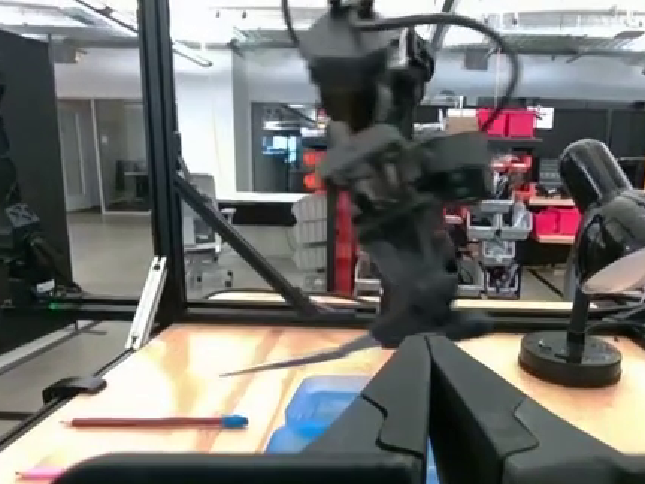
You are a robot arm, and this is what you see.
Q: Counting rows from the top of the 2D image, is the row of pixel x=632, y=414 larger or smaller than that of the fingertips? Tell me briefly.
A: The row number is larger for pixel x=632, y=414.
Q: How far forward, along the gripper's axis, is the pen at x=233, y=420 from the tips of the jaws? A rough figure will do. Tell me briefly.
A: 29 cm.
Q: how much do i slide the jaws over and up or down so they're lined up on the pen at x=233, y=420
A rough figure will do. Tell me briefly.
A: That's 15 cm left and 25 cm down.
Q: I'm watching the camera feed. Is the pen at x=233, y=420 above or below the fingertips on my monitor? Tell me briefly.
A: In the shot, the pen at x=233, y=420 is below the fingertips.
